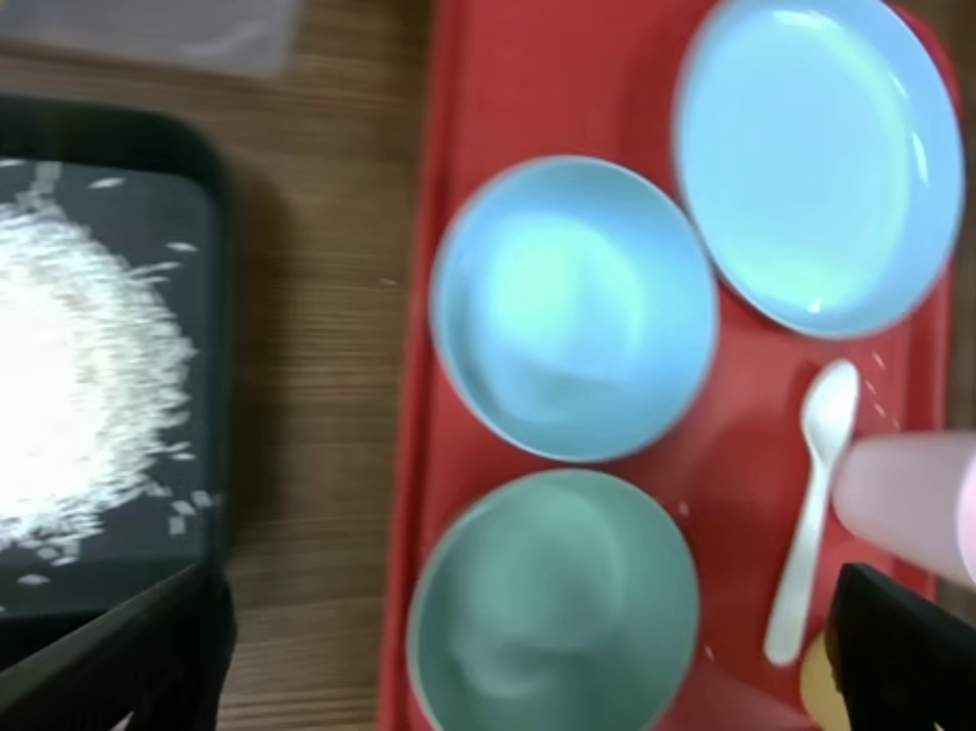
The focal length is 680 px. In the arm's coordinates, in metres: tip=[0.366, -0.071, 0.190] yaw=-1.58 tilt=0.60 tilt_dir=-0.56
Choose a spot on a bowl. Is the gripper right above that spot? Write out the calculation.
Bowl: pixel (570, 288)
Where the gripper would land: (374, 456)
Gap right in the image ≈ 0.085 m
Gap up in the image ≈ 0.075 m
Image right, in the arm's axes = (cos(yaw), sin(yaw)) = (cos(-1.58), sin(-1.58)) = (-0.009, -1.000)
Image up, in the arm's axes = (-sin(yaw), cos(yaw)) = (1.000, -0.009)
Move = gap right × image right + gap up × image up = 0.085 × (-0.009, -1.000) + 0.075 × (1.000, -0.009) = (0.074, -0.086) m
New position = tip + move = (0.366, -0.071) + (0.074, -0.086) = (0.440, -0.157) m
Distance to move = √(0.074² + (-0.086)²) = 0.113 m
Lined up (within 0.02 m)? 0.113 ≥ 0.02, so no
